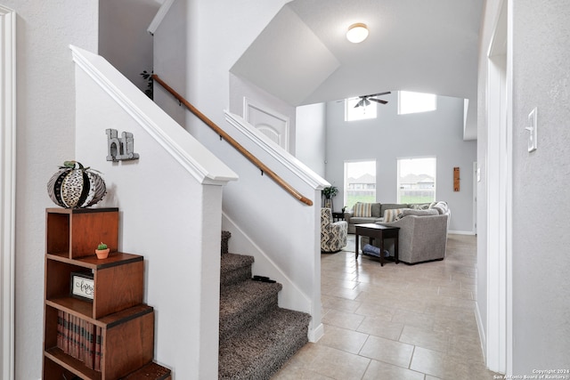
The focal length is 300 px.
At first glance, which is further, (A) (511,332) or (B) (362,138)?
(B) (362,138)

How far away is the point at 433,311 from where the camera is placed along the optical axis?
304cm

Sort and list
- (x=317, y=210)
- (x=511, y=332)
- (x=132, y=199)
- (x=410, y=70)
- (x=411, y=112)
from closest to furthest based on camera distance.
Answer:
(x=511, y=332), (x=132, y=199), (x=317, y=210), (x=410, y=70), (x=411, y=112)

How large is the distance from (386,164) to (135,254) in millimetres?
8927

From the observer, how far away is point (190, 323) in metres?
1.38

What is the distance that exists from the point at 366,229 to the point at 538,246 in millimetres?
4439

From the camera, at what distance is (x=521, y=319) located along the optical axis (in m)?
1.01

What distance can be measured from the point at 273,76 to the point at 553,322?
3.39 m

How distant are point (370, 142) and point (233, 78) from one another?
7370 millimetres

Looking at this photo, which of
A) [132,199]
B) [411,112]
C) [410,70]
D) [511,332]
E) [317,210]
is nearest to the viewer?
[511,332]

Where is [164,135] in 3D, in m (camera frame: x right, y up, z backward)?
(-0.57, 0.26, -1.43)

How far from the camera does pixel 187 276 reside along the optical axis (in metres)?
1.39

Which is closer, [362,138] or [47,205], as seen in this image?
[47,205]

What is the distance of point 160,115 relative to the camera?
1.59m

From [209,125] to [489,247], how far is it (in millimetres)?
2523

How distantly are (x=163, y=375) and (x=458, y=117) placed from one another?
944 cm

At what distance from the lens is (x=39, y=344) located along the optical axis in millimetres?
1713

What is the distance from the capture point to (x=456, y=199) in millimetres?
8570

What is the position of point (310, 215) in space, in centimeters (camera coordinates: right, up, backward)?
(20, -20, -238)

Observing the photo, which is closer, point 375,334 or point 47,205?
point 47,205

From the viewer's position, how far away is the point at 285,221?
2521mm

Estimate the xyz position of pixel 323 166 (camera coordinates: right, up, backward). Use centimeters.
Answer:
(136, 81, -1052)

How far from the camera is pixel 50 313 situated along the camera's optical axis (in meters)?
1.63
